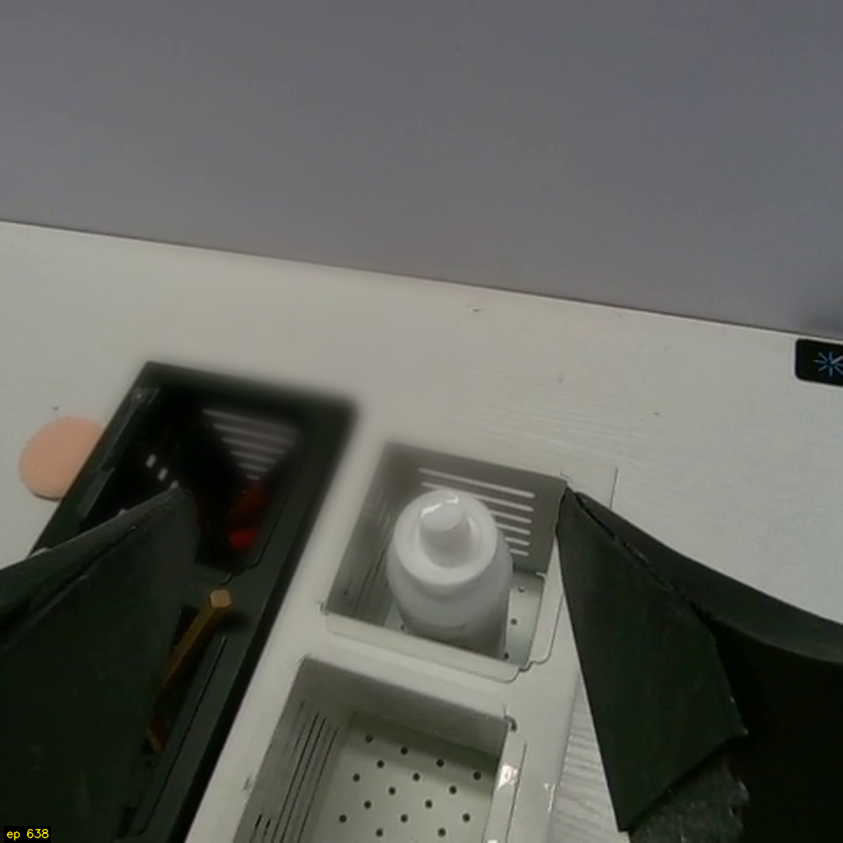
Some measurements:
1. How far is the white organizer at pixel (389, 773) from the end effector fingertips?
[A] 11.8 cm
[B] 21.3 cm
[B]
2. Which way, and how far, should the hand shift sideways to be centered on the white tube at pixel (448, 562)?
2.0 cm right
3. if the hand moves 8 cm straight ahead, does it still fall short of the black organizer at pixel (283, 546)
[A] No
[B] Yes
[A]
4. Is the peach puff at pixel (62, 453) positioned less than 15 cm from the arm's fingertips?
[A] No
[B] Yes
[A]
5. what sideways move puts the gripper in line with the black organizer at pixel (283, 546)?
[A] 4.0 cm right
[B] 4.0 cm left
[B]
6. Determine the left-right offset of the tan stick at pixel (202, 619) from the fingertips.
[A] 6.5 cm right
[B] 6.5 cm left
[B]
